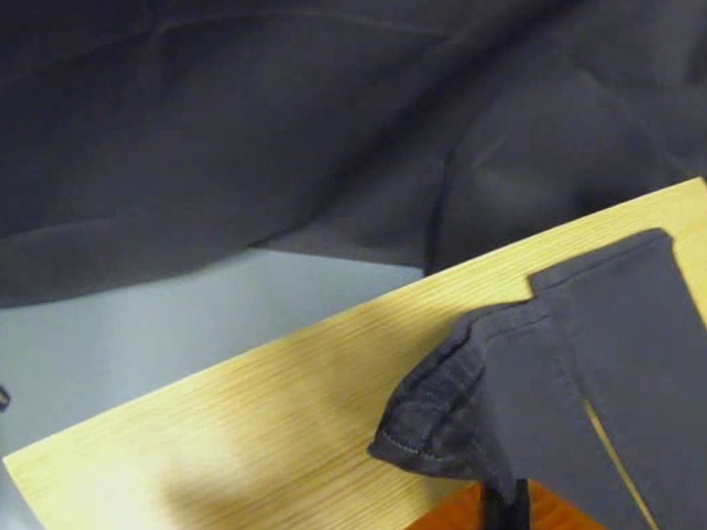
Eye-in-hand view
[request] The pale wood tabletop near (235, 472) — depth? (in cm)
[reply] 17.1
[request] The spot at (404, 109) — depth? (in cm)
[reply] 67.6
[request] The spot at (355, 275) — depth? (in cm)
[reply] 116.0
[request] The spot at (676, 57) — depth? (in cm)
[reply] 47.1
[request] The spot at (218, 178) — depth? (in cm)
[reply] 69.3
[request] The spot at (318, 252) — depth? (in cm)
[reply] 111.5
